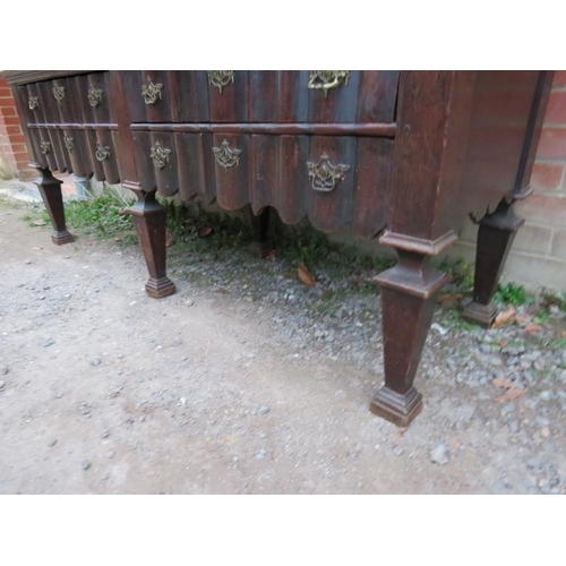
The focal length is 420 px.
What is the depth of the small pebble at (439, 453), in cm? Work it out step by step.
Opposite edges: (440, 443), (440, 464)
True size: about 4.5 cm
Apparent size = 464 - 443 = 21 px
Depth = focal length * true size / apparent size = 420 * 4.5 / 21 = 90.0 cm
